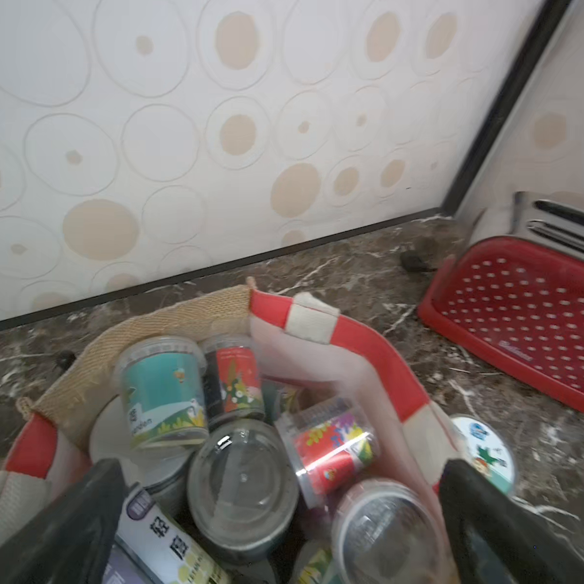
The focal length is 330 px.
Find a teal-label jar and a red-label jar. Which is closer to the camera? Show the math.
Teal-label jar: pixel (162, 395), depth ~ 22.3 cm
Red-label jar: pixel (235, 378), depth ~ 27.8 cm
Compare the depths: 22.3 < 27.8
Closer: teal-label jar
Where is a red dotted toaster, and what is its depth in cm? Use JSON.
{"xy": [552, 324], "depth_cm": 42.6}
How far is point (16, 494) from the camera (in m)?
0.17
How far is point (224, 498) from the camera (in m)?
0.23
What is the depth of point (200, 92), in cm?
43.3
